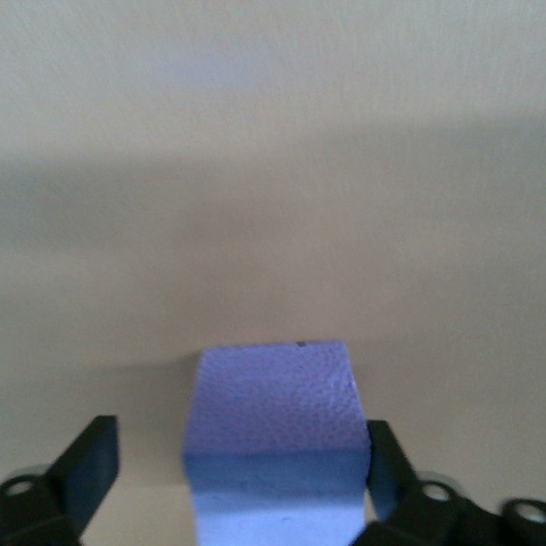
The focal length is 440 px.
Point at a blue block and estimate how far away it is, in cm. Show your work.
Pixel: (278, 454)
Endpoints: (185, 444), (369, 444)
Apparent size = 369 - 185 = 184 px
Actual size ~ 5.6 cm
Distance from the camera = focal length * actual size / apparent size = 440 * 5.6 / 184 = 13.4 cm
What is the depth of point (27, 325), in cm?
17.7
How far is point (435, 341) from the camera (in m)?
0.18
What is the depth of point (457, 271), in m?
0.17
